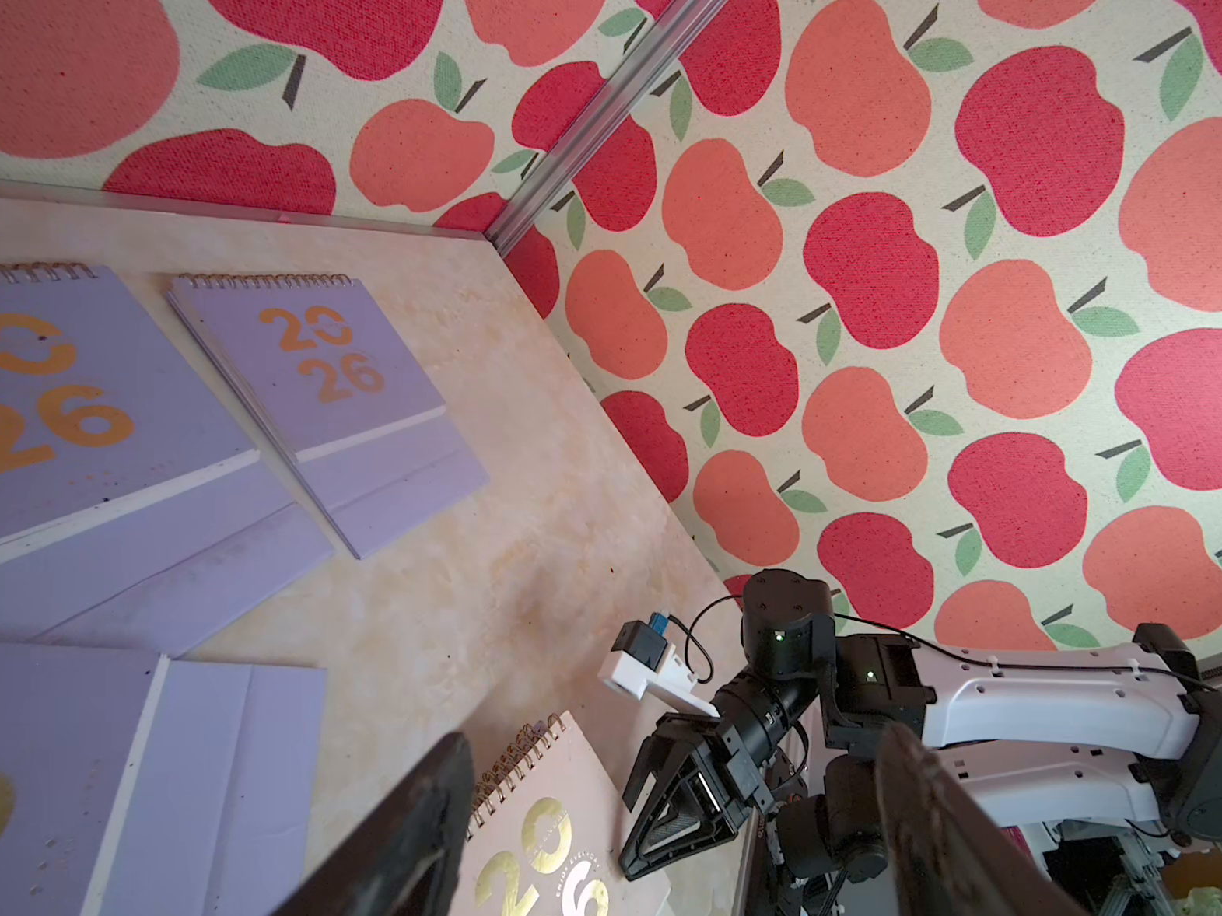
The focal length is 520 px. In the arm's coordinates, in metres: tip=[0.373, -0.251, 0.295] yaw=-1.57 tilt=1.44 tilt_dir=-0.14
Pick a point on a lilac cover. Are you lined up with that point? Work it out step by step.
Lilac cover: at (222, 312)
Where the gripper would land if lowered vertically: below the picture
Offset right in the picture ≈ -0.174 m
Offset up in the picture ≈ 0.298 m
Picture right, in the arm's axes = (cos(yaw), sin(yaw)) = (cos(-1.57), sin(-1.57)) = (0.001, -1.000)
Picture up, in the arm's axes = (-sin(yaw), cos(yaw)) = (1.000, 0.001)
Move = offset right * picture right + offset up * picture up = -0.174 * (0.001, -1.000) + 0.298 * (1.000, 0.001) = (0.298, 0.174) m
Target = tip + move = (0.373, -0.251) + (0.298, 0.174) = (0.671, -0.077) m
Length of the move = sqrt(0.298^2 + 0.174^2) = 0.345 m
Lined up (within 0.02 m)? 0.345 >= 0.02, so no
